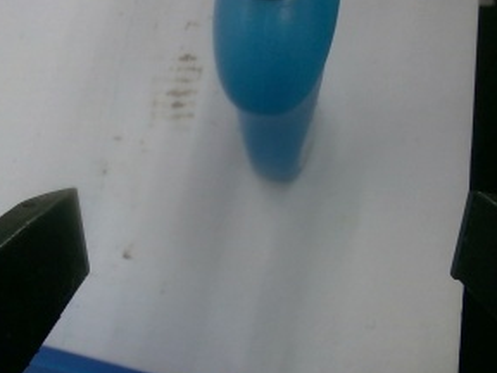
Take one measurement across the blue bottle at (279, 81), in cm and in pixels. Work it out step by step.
Physical span ≈ 4.3 cm
Edge pixels: (221, 81), (320, 81)
Span in the image = 320 - 221 = 99 px
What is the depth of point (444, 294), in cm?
26.8
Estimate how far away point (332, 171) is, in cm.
29.8
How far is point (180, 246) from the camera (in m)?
0.30
